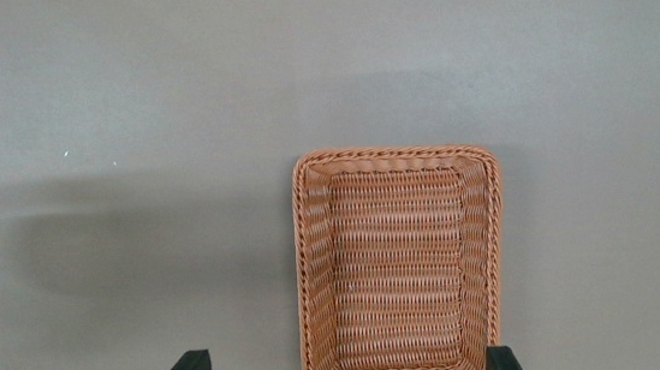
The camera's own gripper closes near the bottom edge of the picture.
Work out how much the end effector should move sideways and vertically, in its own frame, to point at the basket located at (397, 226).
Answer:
right: 3.6 centimetres, then down: 4.2 centimetres
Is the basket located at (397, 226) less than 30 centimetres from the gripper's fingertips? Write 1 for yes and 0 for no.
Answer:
0
